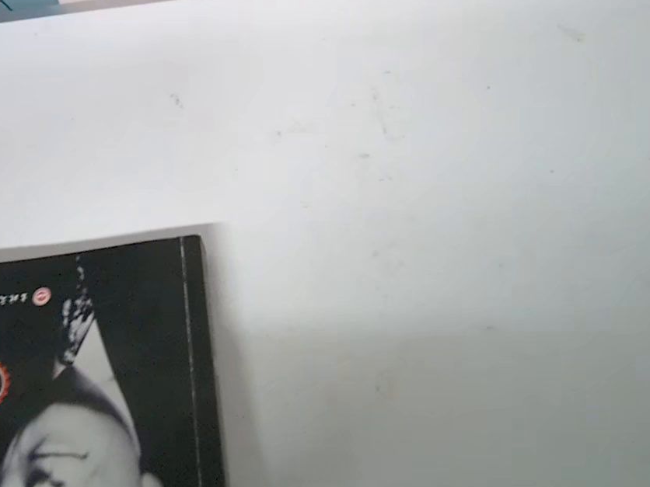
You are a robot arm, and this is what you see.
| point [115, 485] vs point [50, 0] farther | Point [50, 0] |
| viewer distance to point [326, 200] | 7.9 inches |
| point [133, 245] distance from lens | 6.8 inches |
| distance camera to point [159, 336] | 6.3 inches |
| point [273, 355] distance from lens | 6.6 inches |
